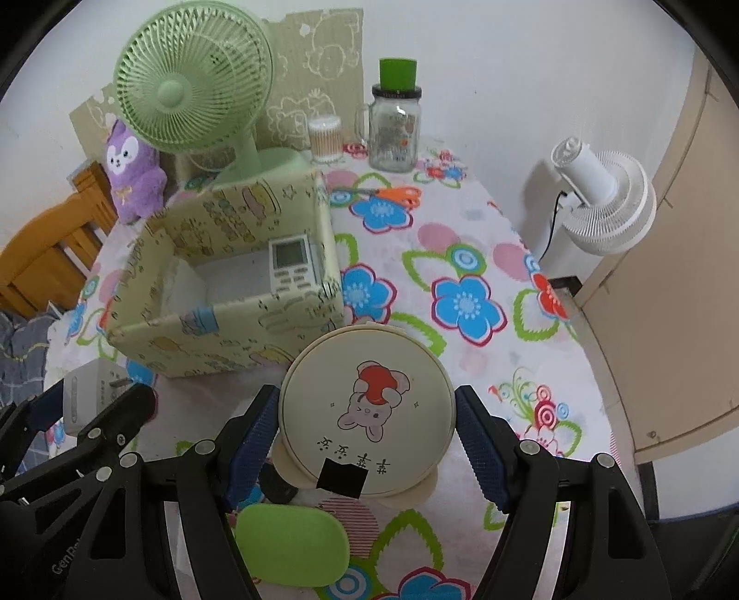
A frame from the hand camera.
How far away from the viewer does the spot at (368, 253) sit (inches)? About 12.5in.
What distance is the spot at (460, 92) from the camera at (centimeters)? About 41.1cm.
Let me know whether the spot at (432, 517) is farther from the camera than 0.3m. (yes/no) No.
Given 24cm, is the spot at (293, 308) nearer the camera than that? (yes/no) Yes.
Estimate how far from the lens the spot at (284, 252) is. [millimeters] About 282mm.
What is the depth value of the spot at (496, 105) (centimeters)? About 43.4cm.
